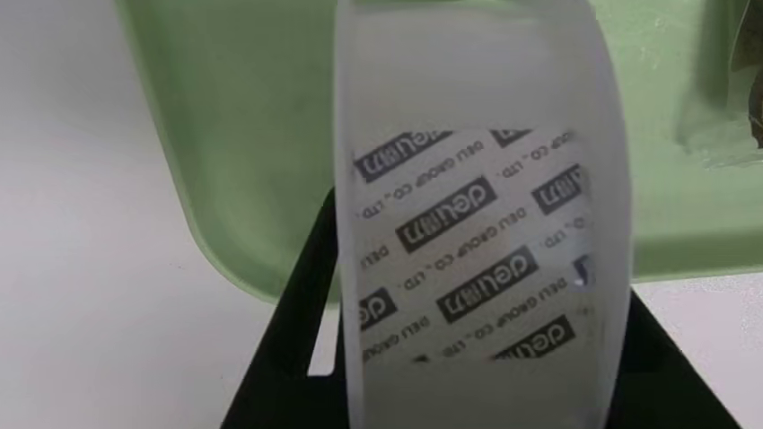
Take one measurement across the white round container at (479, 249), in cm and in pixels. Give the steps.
Physical span ~ 3.8 cm
Edges: (339, 253), (630, 242)
Apparent span = sqrt((630 - 339)**2 + (253 - 242)**2) = 291 px
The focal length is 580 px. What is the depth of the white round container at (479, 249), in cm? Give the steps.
Depth = focal length * physical span / apparent span = 580 * 3.8 / 291 = 7.6 cm
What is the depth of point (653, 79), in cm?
15.6
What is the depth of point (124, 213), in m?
0.18
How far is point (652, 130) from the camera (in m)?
0.16
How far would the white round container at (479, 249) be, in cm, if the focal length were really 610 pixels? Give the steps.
Depth = focal length * physical span / apparent span = 610 * 3.8 / 291 = 8.0 cm
